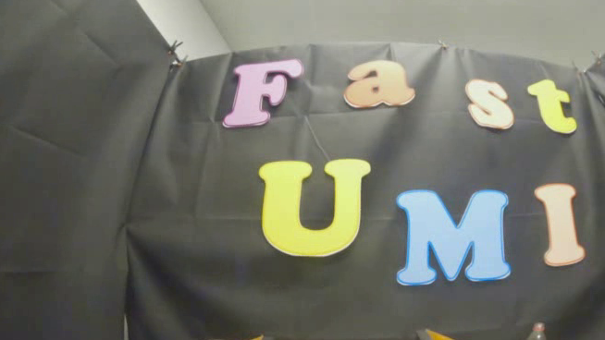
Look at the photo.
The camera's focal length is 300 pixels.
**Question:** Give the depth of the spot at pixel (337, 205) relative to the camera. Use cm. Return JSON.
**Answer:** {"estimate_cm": 92.1}

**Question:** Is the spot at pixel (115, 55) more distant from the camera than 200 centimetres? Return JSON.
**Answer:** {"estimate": false}

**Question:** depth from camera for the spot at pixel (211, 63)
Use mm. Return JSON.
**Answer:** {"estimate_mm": 1298}

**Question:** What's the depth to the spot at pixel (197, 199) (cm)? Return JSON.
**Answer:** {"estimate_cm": 102.4}

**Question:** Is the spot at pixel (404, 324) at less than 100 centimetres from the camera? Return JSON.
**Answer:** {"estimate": true}

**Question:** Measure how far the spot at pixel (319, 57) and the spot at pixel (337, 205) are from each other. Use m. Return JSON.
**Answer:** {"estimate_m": 0.723}

